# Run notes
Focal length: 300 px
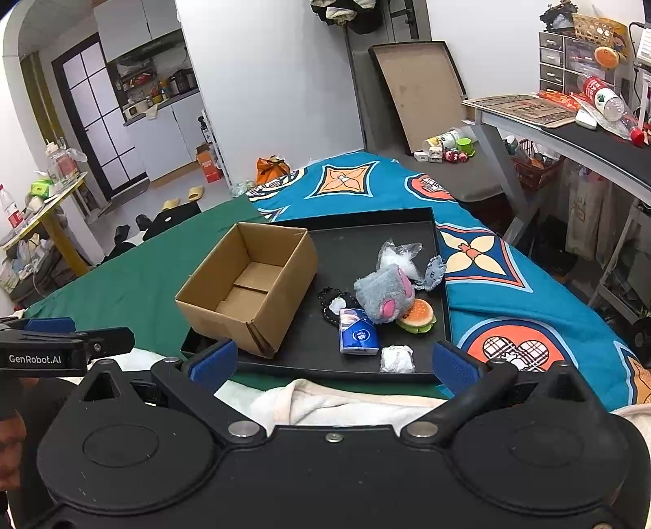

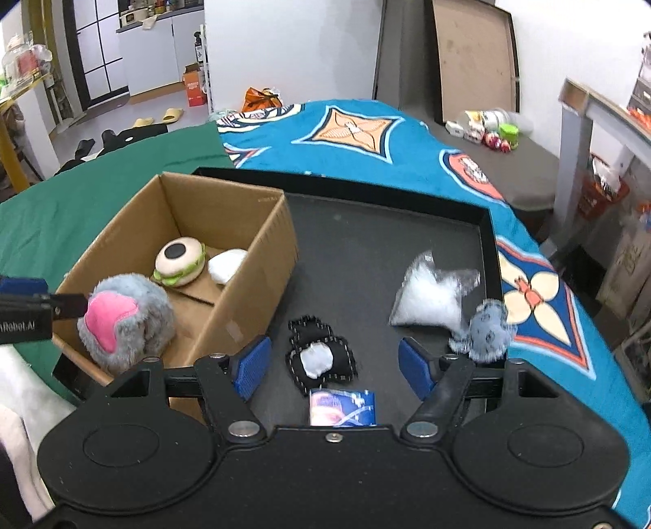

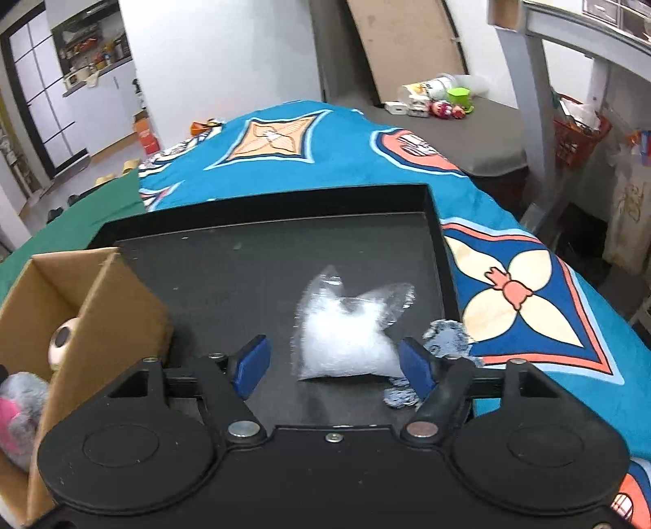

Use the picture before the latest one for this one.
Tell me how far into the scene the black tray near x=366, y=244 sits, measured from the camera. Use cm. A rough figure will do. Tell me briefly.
35 centimetres.
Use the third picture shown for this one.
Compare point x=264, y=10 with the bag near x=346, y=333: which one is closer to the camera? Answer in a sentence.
It's the bag near x=346, y=333.
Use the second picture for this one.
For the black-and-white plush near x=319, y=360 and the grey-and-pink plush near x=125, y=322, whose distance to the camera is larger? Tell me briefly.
the black-and-white plush
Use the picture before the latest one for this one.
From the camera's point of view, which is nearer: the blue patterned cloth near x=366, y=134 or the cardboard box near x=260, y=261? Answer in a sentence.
The cardboard box is closer.
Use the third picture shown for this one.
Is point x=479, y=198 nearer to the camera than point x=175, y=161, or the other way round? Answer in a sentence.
Point x=479, y=198 is nearer the lens.
